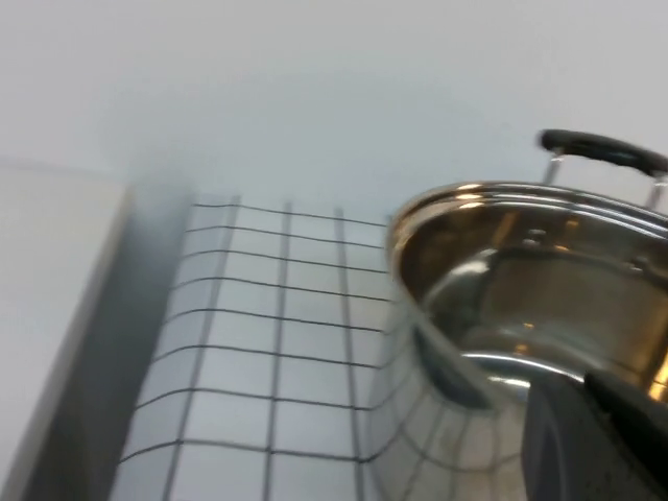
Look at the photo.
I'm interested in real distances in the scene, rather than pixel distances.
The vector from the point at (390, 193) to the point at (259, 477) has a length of 14.1 in.
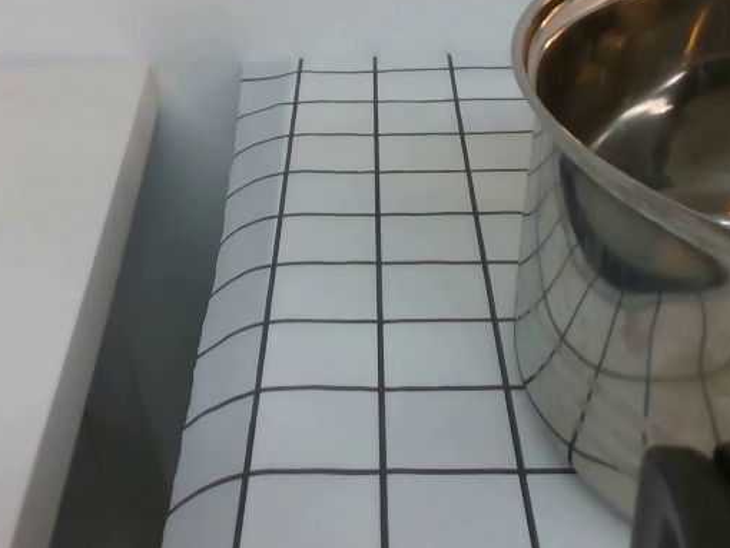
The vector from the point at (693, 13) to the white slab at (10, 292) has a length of 12.8 in.
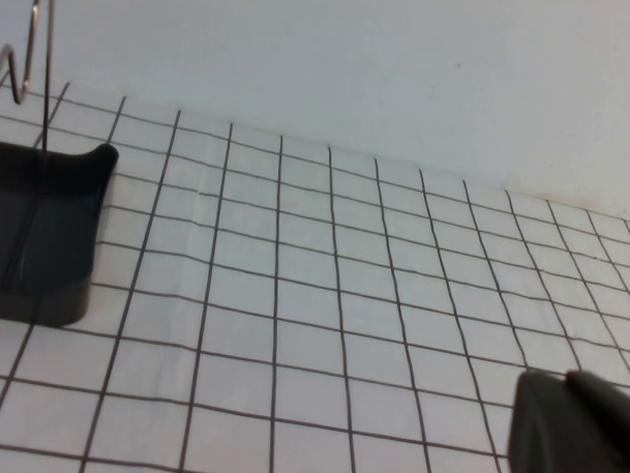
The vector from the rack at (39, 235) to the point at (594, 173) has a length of 20.7 in.
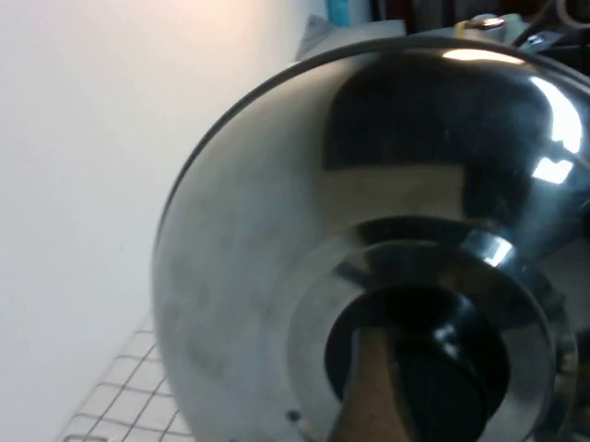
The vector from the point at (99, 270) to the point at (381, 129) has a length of 22.5 in.
